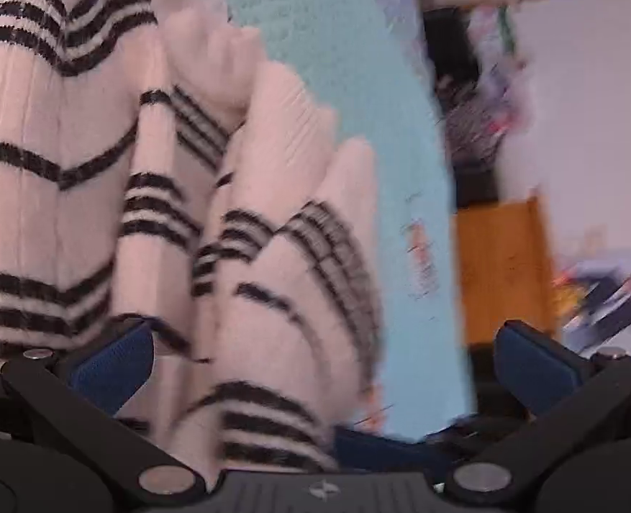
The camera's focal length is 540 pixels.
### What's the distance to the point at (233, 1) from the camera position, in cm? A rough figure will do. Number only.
27

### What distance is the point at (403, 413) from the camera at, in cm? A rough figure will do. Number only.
46

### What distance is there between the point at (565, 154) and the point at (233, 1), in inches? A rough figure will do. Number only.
79

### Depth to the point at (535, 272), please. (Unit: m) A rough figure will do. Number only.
1.43

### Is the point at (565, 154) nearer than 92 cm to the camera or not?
no

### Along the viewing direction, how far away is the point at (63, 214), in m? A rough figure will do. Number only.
0.13

